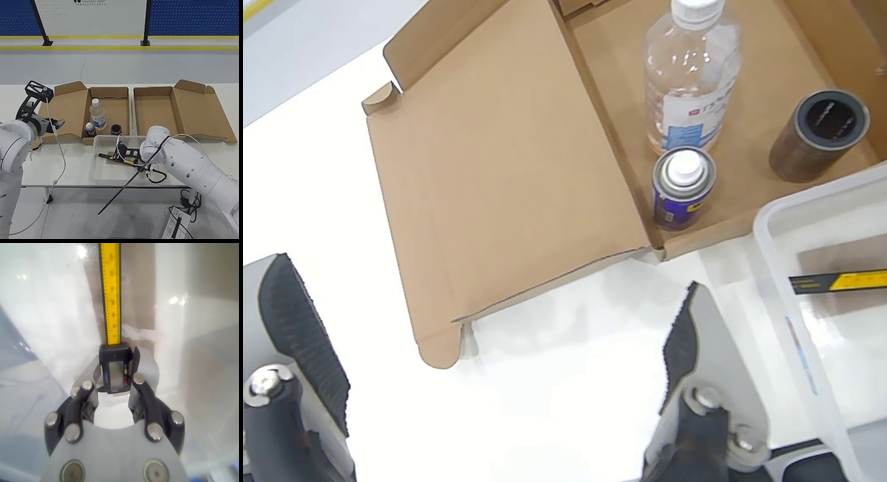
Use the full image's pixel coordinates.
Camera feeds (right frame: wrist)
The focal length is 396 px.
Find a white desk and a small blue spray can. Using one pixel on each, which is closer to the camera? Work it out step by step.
White desk: pixel (280, 163), depth ≈ 56.3 cm
Small blue spray can: pixel (684, 188), depth ≈ 28.3 cm
Compare the depths: 28.3 < 56.3
Closer to the camera: small blue spray can
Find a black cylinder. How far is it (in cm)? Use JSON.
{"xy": [821, 133], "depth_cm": 30.4}
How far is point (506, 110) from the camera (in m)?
0.403
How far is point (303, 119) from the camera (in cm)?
56.1
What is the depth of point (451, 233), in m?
0.434
